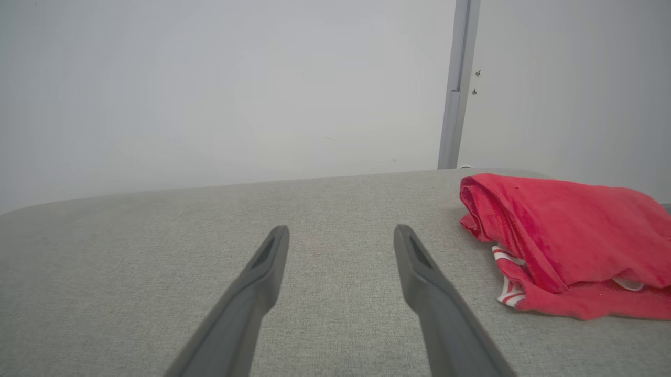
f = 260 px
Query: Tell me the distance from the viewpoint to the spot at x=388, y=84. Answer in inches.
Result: Approx. 20.9 in.
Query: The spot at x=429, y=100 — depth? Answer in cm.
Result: Approx. 55.0 cm.
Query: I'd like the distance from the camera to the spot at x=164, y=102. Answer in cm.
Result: Approx. 52.4 cm.
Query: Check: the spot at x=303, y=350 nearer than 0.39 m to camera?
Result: Yes.
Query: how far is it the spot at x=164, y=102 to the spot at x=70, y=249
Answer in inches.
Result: Approx. 13.1 in.
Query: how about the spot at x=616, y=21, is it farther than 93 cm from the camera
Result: No.
